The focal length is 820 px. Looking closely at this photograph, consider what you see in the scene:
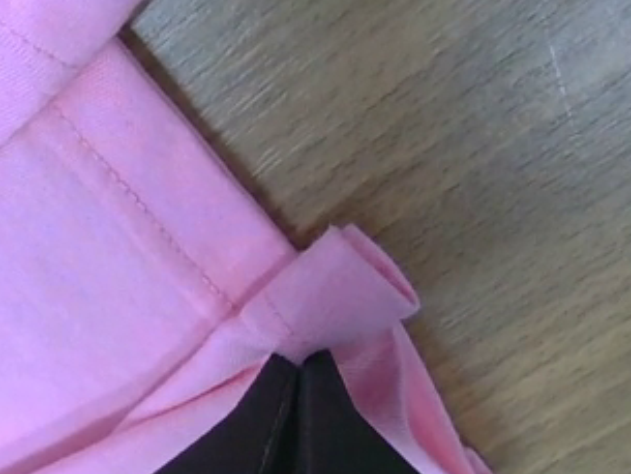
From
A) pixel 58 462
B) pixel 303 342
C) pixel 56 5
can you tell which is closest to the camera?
pixel 56 5

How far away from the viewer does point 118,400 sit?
0.169 meters

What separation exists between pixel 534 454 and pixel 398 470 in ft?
0.309

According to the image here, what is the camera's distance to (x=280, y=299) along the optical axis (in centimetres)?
14.9

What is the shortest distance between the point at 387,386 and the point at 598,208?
0.051 m

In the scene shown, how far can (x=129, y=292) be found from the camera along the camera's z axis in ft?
0.508

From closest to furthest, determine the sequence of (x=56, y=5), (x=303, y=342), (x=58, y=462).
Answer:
1. (x=56, y=5)
2. (x=303, y=342)
3. (x=58, y=462)

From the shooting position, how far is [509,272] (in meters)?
0.151

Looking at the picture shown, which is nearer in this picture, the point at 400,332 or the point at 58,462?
the point at 400,332

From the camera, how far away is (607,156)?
0.139 metres

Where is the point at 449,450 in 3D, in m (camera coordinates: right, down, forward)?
(0.027, 0.043, 0.164)

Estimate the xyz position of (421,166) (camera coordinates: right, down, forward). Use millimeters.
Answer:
(18, -12, 142)

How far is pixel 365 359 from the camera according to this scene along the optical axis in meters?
0.153

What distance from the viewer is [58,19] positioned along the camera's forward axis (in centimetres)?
12.8

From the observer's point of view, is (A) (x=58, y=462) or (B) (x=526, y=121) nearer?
(B) (x=526, y=121)

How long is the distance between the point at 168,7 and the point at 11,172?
0.041 meters

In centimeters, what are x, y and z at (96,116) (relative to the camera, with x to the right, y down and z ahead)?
(-3.7, -2.0, 14.0)

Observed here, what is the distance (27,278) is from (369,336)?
2.57 inches

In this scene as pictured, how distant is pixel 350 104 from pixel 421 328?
0.047 meters

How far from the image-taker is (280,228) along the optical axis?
0.491 feet

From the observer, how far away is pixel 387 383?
0.507ft

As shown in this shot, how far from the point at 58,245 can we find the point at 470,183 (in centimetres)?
7.5

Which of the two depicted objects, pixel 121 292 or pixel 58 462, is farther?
pixel 58 462
